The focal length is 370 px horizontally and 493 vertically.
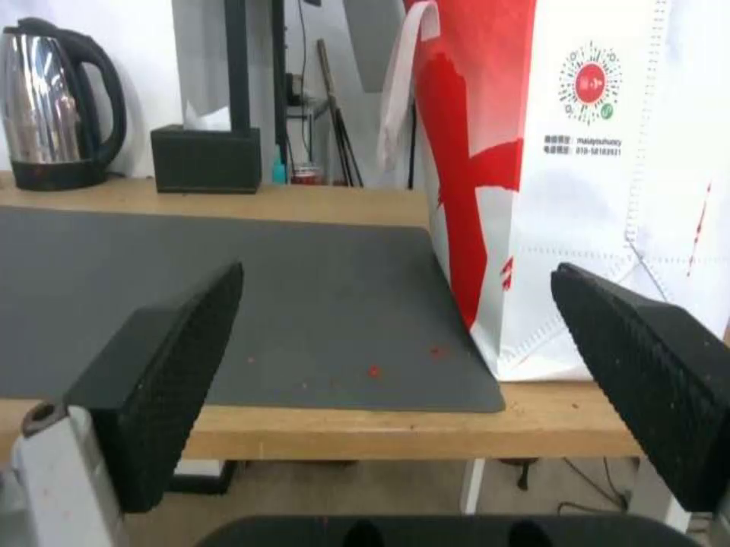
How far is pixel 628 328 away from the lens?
0.086m

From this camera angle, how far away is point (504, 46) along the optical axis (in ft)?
0.924

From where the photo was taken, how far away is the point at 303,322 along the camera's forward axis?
15.49 inches

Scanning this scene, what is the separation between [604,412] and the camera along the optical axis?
30.1cm

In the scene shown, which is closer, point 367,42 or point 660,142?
point 660,142

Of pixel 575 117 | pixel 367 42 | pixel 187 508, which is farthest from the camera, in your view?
pixel 367 42

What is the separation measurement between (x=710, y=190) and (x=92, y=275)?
0.626 m

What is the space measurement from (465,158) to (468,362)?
0.461ft

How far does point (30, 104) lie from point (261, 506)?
938 millimetres

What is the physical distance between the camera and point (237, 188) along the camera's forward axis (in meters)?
0.798

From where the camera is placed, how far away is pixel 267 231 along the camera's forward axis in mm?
621

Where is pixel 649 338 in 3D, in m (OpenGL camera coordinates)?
(0.062, -0.011, -0.081)

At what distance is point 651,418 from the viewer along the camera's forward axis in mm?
82

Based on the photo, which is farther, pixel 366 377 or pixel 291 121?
pixel 291 121

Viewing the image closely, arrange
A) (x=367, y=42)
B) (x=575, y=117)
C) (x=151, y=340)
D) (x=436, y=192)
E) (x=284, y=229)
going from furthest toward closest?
(x=367, y=42)
(x=284, y=229)
(x=436, y=192)
(x=575, y=117)
(x=151, y=340)

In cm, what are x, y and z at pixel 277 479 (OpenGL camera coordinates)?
(-29.9, -50.5, -119.0)

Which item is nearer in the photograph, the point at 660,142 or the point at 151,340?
the point at 151,340

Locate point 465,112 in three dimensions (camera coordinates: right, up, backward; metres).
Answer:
(0.082, 0.102, -0.315)

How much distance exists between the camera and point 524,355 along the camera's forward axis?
1.045 feet

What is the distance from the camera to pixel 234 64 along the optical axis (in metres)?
0.930

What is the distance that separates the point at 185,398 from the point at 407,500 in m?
1.225

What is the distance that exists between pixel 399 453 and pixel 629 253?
0.217 meters

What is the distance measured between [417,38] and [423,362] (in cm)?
22.7
